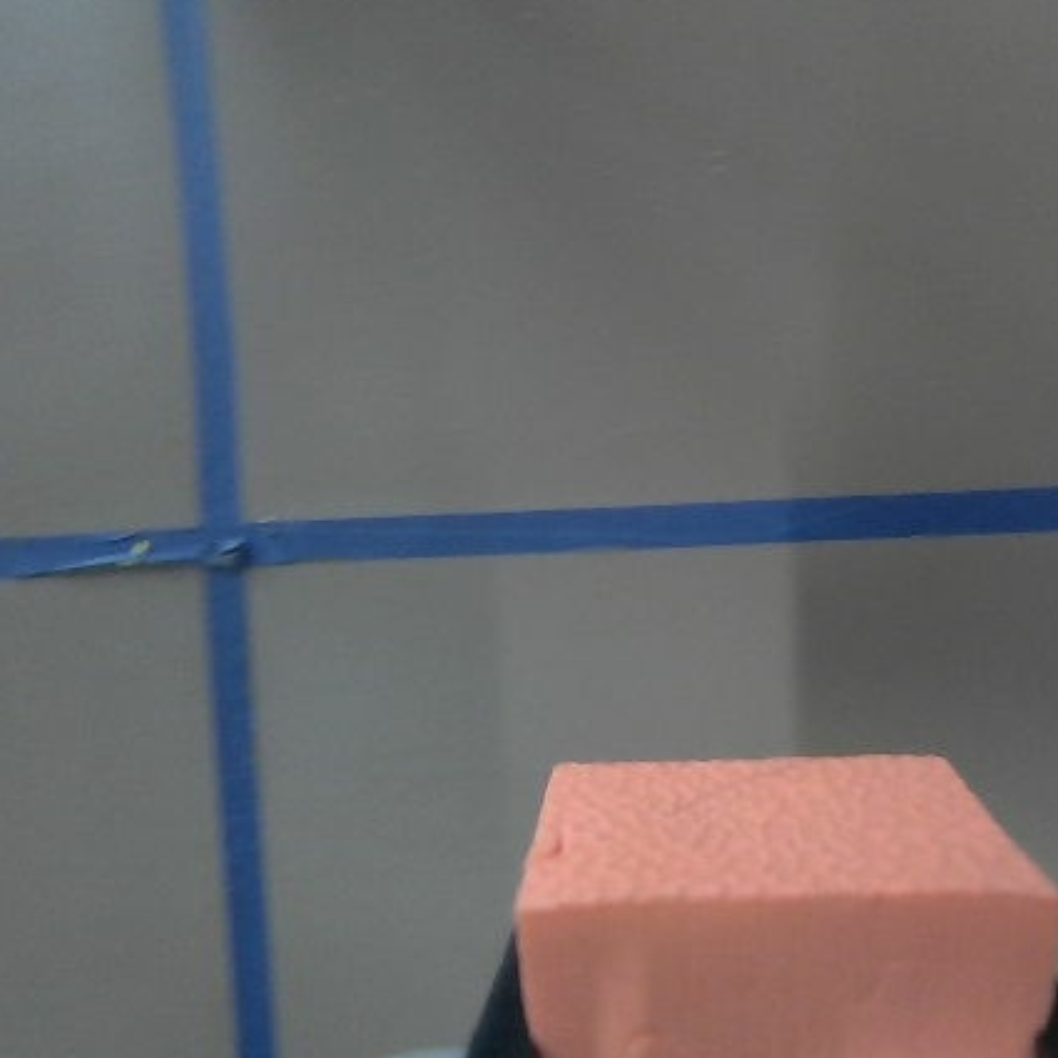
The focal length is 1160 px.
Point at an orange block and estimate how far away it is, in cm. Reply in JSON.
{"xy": [785, 957], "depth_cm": 11.9}
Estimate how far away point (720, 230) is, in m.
0.259
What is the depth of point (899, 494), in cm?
25.9
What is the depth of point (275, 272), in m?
0.265
